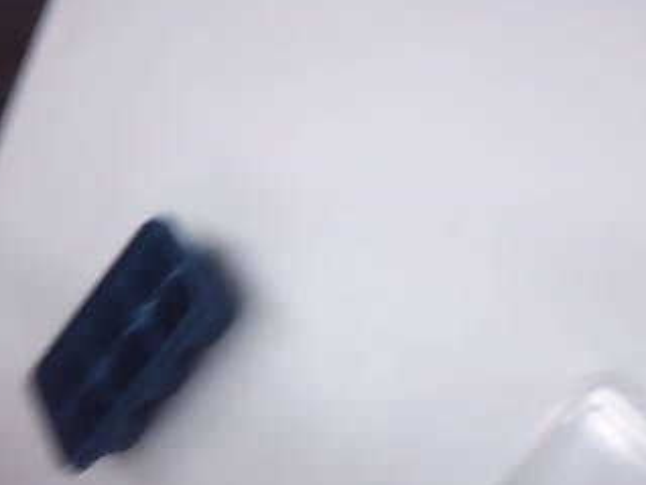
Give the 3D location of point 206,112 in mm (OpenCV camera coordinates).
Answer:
(-62, -70, 506)

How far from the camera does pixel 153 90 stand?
0.54 m

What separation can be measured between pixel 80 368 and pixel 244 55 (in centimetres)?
18.0

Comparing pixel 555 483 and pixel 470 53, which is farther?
pixel 470 53

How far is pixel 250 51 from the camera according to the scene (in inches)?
19.52

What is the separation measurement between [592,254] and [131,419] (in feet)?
0.79

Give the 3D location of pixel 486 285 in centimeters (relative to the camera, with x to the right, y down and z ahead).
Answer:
(6.6, 1.7, 36.8)

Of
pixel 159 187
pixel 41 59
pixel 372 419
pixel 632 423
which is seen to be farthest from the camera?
pixel 41 59

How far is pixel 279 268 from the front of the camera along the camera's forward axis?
44.4cm

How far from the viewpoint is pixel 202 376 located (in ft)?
1.50

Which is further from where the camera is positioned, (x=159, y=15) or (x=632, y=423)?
(x=159, y=15)

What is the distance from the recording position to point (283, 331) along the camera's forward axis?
1.416ft

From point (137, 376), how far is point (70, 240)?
0.14m

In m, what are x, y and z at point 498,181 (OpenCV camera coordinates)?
(0.072, -0.025, 0.375)

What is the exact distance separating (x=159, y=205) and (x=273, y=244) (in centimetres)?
9.1

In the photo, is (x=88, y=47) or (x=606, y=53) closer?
(x=606, y=53)

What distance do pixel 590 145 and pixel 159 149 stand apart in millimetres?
259

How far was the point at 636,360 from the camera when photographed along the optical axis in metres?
0.32

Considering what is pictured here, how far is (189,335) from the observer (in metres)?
0.44

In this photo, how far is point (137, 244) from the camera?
0.46 m

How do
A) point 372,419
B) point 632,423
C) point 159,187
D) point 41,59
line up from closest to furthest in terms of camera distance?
point 632,423
point 372,419
point 159,187
point 41,59

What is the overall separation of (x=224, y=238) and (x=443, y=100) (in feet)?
0.45

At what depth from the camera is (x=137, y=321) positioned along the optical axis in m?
0.46
